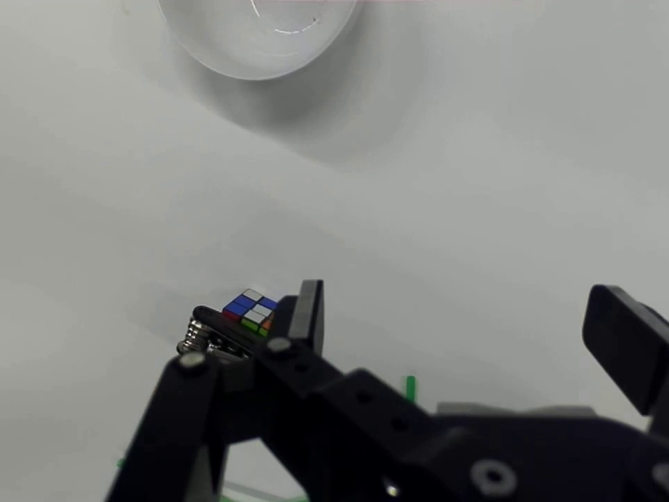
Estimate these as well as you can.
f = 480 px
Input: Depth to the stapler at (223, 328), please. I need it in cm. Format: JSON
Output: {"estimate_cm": 38.9}
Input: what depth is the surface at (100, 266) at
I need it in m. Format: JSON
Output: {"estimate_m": 0.499}
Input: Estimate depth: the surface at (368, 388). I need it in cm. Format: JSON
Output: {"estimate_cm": 9.4}
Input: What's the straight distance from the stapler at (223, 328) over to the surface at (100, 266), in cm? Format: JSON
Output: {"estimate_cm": 19.2}
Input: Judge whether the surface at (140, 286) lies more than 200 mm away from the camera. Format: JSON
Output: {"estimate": true}
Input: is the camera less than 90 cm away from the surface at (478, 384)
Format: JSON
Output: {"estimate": true}
